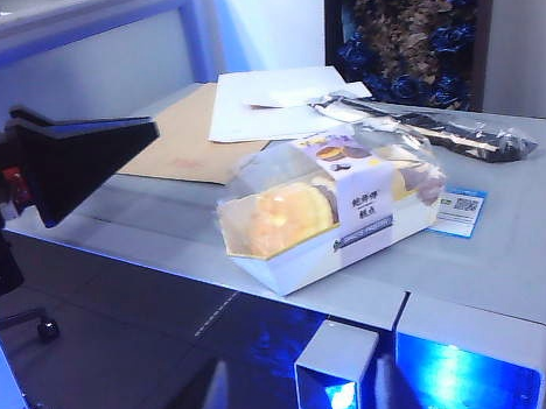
- How far does the brown sheet at x=198, y=142 lie from the point of view of this shot?
- Depth: 50.2cm.
- You're trying to reach the brown sheet at x=198, y=142. Move left or right?
- My answer: left.
- How far must the end effector move forward until its tips are level with the dark flat packet at x=438, y=129?
- Something like 36.6cm.
- What's the horizontal offset of the dark flat packet at x=438, y=129 from the tool tip in this view?
- Estimate: 8.1cm right.
